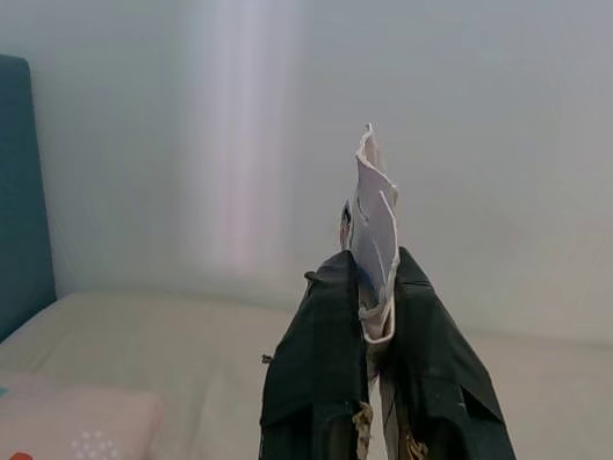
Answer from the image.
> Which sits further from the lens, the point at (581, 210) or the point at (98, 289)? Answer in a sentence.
As for the point at (98, 289) and the point at (581, 210), the farther away is the point at (98, 289).
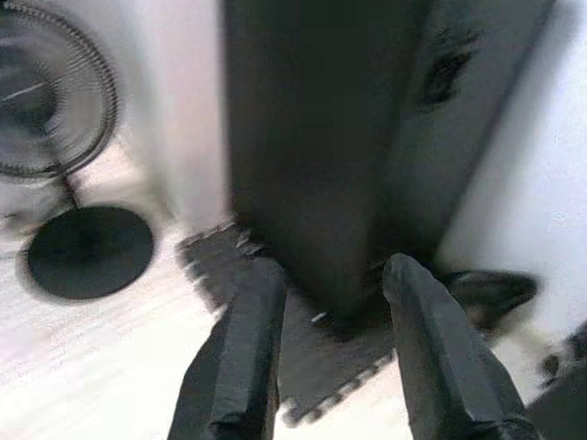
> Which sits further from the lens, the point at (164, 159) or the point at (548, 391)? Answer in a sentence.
As for the point at (548, 391) and the point at (164, 159), the farther away is the point at (164, 159).
